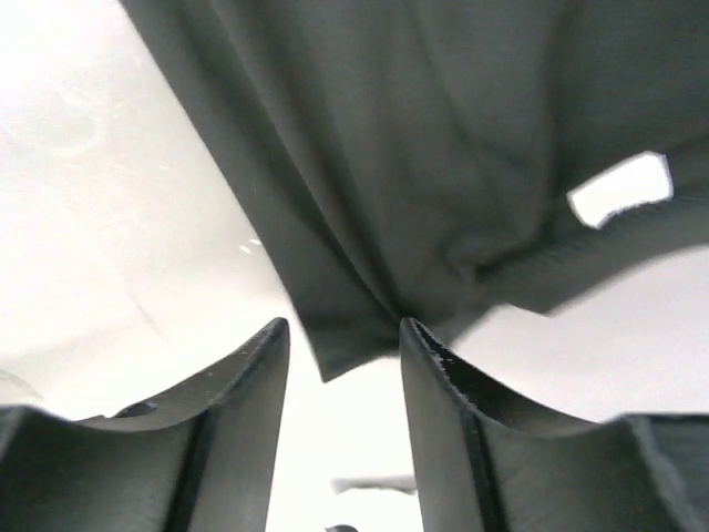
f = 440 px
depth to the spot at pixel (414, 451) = 5 in
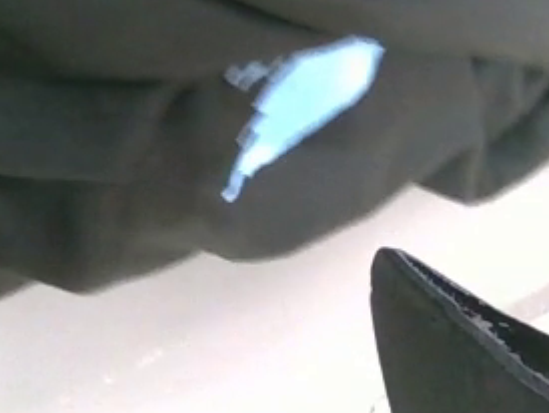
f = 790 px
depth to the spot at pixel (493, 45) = 7 in
